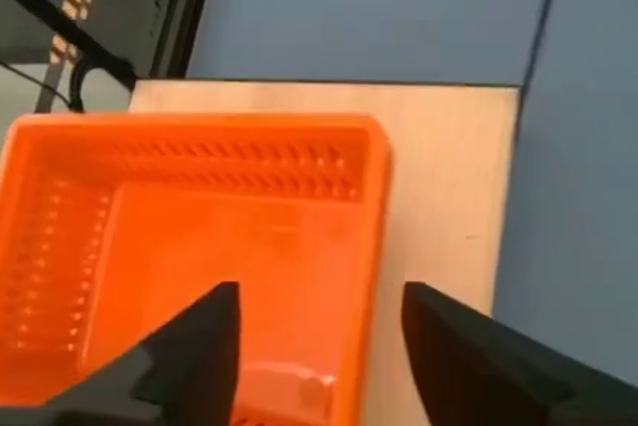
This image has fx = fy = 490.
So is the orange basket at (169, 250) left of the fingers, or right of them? left
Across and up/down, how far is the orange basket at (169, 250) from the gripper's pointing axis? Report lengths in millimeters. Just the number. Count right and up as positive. -63, -39
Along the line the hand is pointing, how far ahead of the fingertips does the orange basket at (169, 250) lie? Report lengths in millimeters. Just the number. 123
